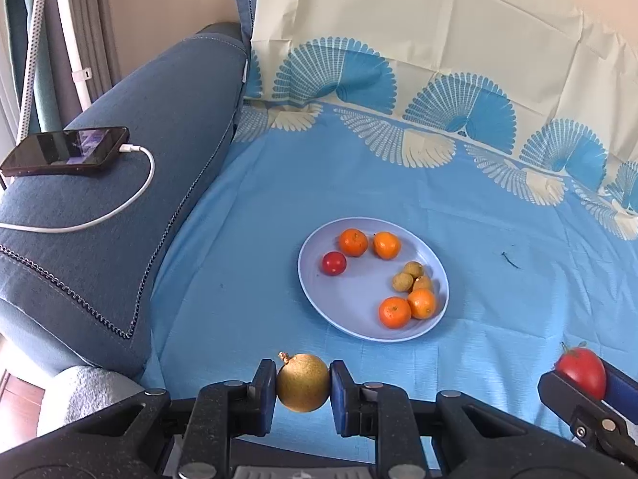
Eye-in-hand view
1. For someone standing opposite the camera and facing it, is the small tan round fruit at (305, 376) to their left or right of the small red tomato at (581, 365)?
right
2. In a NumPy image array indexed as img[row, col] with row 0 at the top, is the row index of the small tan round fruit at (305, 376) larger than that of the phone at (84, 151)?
yes
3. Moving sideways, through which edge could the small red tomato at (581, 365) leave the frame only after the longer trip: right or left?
left
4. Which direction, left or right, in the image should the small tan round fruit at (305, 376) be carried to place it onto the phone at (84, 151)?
left
